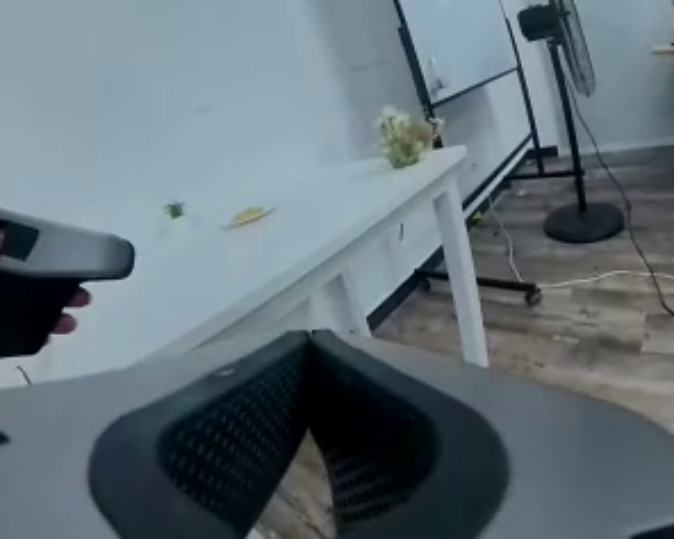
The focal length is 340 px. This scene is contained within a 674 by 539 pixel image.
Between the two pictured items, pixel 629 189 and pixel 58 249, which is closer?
pixel 58 249

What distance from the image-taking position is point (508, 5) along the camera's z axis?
2.187 metres

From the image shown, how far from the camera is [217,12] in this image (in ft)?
2.918

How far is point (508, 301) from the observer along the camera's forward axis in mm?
1468

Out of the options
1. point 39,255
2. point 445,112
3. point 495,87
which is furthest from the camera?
point 495,87

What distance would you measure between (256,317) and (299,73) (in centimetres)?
103.7

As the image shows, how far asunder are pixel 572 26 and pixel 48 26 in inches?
81.06

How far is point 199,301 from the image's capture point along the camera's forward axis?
19.56 inches

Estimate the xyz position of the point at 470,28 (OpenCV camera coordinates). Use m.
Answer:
(0.724, -1.183, 1.416)

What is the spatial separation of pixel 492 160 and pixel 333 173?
1789 millimetres

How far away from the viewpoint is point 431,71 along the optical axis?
119.3cm

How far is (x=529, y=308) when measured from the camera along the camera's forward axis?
1.388 metres

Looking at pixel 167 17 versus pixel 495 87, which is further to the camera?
pixel 495 87

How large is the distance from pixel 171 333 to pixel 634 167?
9.435 ft

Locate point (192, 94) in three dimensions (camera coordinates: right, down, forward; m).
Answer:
(-0.452, -0.521, 0.907)

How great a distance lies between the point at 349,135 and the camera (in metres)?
1.365

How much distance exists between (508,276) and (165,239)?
1477 mm

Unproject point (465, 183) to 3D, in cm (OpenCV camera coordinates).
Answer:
(81.5, -50.7, 205.9)

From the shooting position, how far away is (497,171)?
66.71 inches

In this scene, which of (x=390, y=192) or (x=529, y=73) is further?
(x=529, y=73)

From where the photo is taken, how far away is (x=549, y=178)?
2353 mm

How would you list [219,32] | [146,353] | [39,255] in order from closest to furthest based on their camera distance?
1. [39,255]
2. [146,353]
3. [219,32]

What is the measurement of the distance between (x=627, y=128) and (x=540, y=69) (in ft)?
2.889
